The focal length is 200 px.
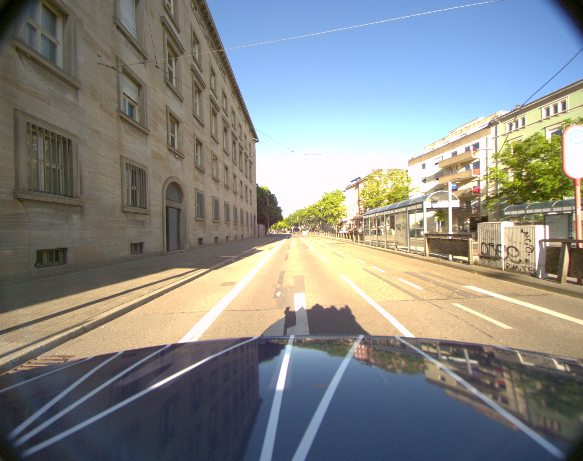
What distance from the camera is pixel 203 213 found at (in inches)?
660

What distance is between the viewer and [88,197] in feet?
24.5

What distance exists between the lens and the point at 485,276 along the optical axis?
6128 mm

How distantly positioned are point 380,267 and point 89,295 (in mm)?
9321

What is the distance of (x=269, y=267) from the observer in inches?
374

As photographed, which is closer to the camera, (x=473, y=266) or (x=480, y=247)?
(x=480, y=247)

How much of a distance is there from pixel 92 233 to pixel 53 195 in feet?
5.17

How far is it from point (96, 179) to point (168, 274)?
179 inches

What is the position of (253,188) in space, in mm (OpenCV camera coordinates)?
(-7291, -8166, 38245)

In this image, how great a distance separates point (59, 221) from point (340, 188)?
66.9 m

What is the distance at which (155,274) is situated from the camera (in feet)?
25.1

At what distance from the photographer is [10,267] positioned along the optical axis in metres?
5.37

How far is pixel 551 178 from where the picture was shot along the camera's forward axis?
1831cm

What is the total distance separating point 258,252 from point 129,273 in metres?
8.75

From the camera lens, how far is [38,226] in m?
5.98

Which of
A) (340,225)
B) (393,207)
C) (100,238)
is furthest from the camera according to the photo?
(340,225)

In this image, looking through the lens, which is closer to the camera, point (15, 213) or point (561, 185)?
point (15, 213)

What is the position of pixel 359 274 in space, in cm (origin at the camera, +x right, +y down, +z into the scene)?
(234, 148, 717)

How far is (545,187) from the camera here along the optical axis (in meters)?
18.5

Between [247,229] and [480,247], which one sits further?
[247,229]

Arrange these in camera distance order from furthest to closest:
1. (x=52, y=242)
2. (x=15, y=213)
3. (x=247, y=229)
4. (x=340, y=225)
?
(x=340, y=225), (x=247, y=229), (x=52, y=242), (x=15, y=213)

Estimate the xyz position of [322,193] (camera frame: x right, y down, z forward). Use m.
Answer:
(9.80, -12.81, 67.52)

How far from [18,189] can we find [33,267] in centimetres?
221
